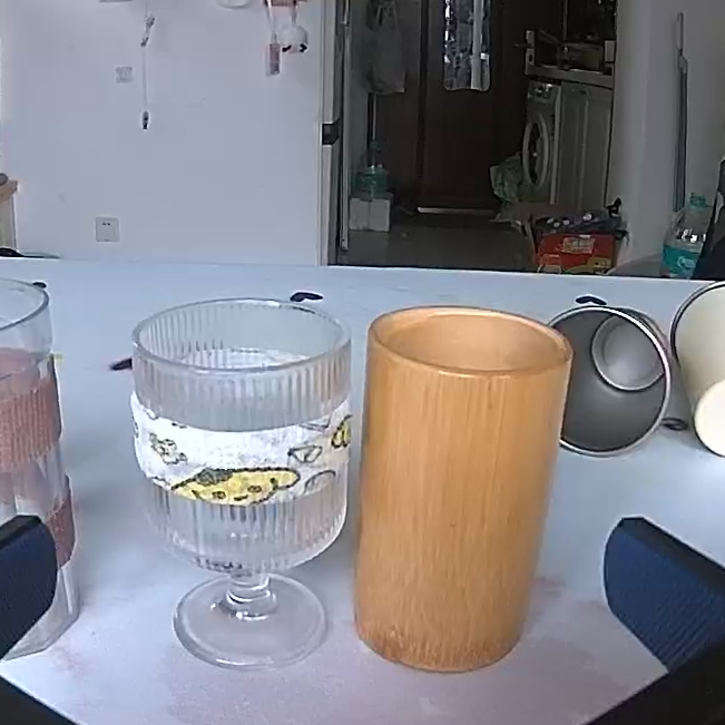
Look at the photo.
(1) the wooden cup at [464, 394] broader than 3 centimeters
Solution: Yes
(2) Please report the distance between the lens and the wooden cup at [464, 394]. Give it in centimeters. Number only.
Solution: 25.0
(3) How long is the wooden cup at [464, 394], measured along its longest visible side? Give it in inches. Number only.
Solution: 5.3
